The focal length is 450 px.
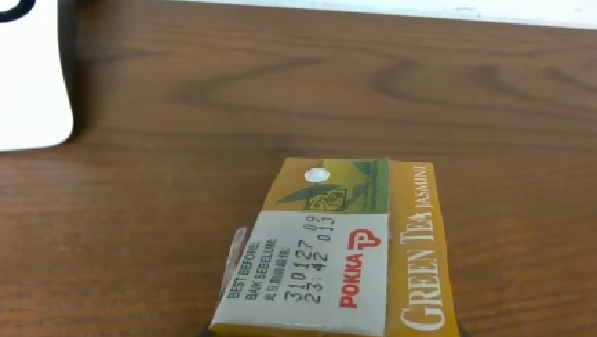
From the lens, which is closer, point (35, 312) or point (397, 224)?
point (397, 224)

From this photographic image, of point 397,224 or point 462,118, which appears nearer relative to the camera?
point 397,224

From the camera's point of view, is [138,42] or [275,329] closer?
[275,329]

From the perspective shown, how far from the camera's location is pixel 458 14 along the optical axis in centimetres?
40.5

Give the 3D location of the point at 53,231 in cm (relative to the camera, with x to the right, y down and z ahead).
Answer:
(-11.8, 3.0, 22.1)

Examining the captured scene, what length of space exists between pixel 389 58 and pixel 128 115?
0.20 m

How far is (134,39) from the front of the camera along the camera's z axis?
1.056 feet

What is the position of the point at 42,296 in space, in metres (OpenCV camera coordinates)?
(-0.112, 0.056, 0.201)

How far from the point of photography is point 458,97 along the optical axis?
337 mm

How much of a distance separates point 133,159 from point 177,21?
136 millimetres

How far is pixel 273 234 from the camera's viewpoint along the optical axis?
8.6 centimetres

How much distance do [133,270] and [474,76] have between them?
291 mm

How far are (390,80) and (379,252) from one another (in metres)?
0.28

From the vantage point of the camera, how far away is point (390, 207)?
91 mm

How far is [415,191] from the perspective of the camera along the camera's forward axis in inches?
3.77

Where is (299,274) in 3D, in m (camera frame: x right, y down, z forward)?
(0.000, 0.018, 0.077)

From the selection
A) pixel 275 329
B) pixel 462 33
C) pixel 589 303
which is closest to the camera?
pixel 275 329

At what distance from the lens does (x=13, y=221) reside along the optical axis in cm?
22.2

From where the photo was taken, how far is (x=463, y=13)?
40.6 centimetres

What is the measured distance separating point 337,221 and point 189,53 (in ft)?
0.87

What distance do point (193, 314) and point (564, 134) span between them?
0.958 feet

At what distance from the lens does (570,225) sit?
0.27 m

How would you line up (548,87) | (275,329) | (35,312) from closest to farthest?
(275,329)
(35,312)
(548,87)
